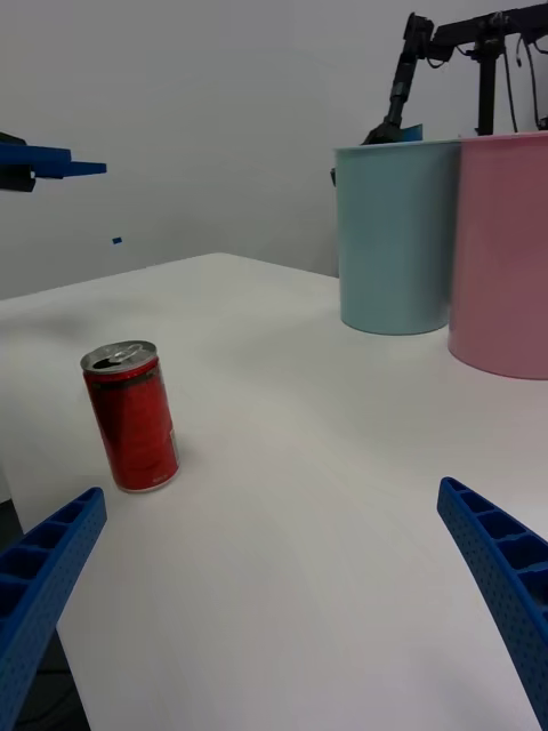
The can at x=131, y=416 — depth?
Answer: 30cm.
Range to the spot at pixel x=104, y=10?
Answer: Somewhere near 127cm.
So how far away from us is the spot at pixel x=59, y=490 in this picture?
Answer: It's 34cm away.
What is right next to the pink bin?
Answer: A light blue bin
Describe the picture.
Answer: A robot's blue gripper fingers frame a white table with an opened red can on the left and a light blue bin and a pink bin at the back right.
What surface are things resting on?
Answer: They are resting on a smooth white tabletop.
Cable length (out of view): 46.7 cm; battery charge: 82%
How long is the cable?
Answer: The cable is 46.7 cm long.
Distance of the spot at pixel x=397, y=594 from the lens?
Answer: It's about 24cm away.
